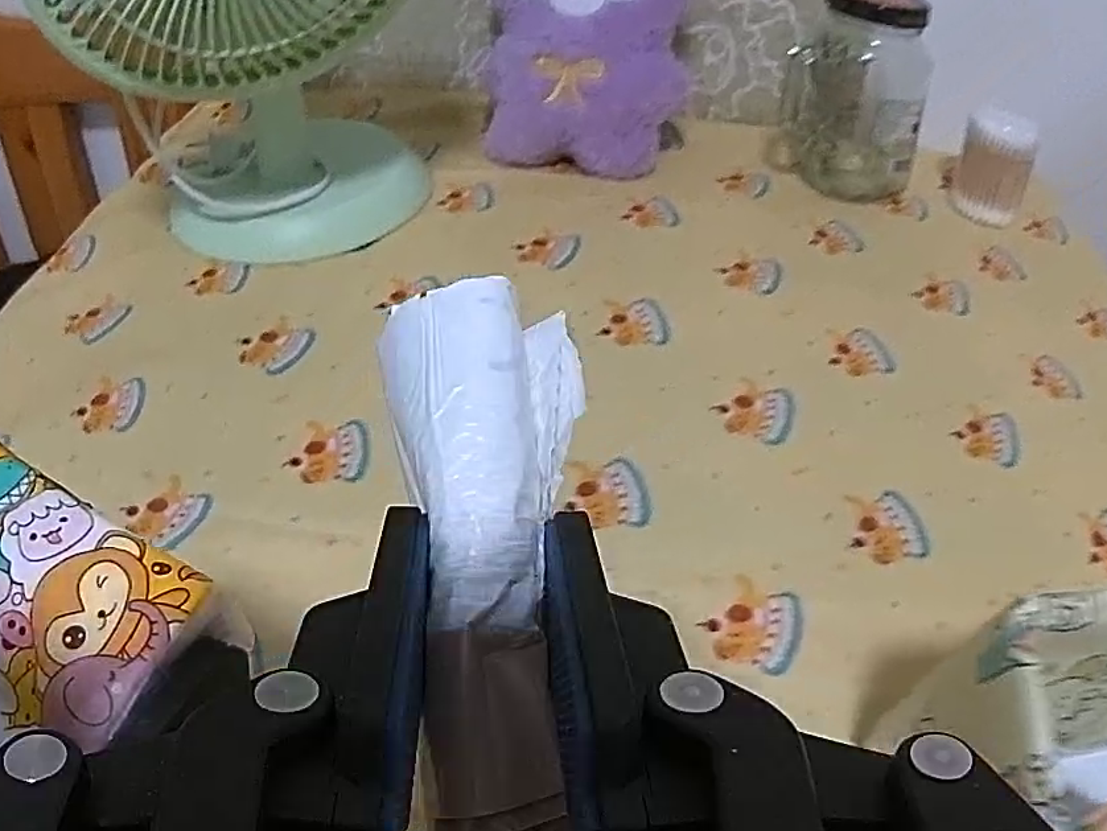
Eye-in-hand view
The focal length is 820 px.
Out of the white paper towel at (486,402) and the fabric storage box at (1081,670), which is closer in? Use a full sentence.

For the white paper towel at (486,402) versus the fabric storage box at (1081,670), closer to the camera is the white paper towel.

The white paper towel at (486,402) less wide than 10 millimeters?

no

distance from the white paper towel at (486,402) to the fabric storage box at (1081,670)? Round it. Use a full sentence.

The distance of the white paper towel at (486,402) from the fabric storage box at (1081,670) is about 0.18 meters.

